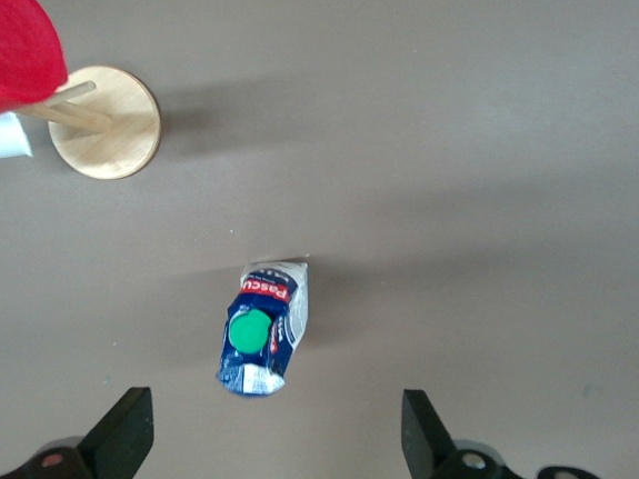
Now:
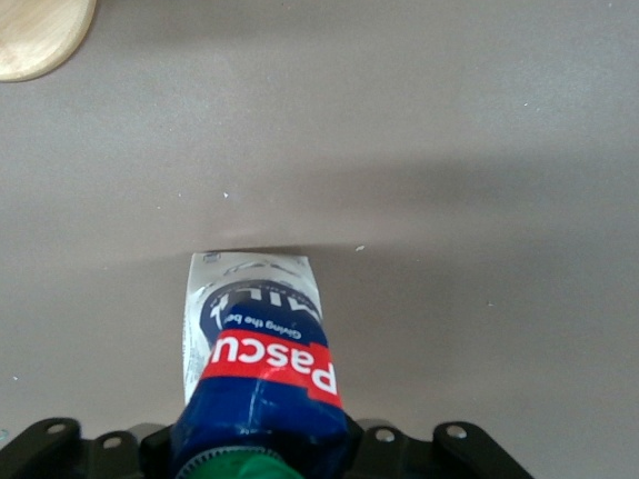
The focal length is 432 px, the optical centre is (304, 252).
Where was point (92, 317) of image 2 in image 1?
[159, 304]
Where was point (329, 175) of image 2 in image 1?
[286, 216]
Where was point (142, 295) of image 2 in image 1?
[187, 289]
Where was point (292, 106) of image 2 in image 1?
[264, 181]
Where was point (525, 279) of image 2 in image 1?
[401, 267]
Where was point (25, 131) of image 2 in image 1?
[122, 203]
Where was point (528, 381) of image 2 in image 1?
[413, 327]
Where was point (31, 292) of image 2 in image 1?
[124, 292]
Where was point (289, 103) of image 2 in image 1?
[262, 180]
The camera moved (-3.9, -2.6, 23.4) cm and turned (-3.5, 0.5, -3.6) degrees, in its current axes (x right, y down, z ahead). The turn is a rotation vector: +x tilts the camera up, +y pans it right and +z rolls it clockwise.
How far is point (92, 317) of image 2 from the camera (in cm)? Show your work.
Match in image 1: (159, 304)
Lens distortion: small
Corrected for the turn = (159, 304) rotated by (3.5, -0.5, 3.6) degrees = (153, 268)
Parallax in x = 153 - 92 = 61 px
Pixels from centre = 153 - 304 = -151 px
Depth = (focal length * move right - pixels from centre * move ahead) / parallax = (432 * (-3.9) - (-151) * 23.4) / 61 = (-1684.8 - (-3533.4)) / 61 = 1848.6 / 61 = 30.3 cm
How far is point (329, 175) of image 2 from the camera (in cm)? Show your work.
Match in image 1: (286, 216)
Lens distortion: small
Corrected for the turn = (286, 216) rotated by (3.5, -0.5, 3.6) degrees = (285, 188)
Parallax in x = 285 - 329 = -44 px
Pixels from centre = 285 - 304 = -19 px
Depth = (focal length * move right - pixels from centre * move ahead) / parallax = (432 * (-3.9) - (-19) * 23.4) / (-44) = (-1684.8 - (-444.6)) / (-44) = -1240.2 / (-44) = 28.2 cm
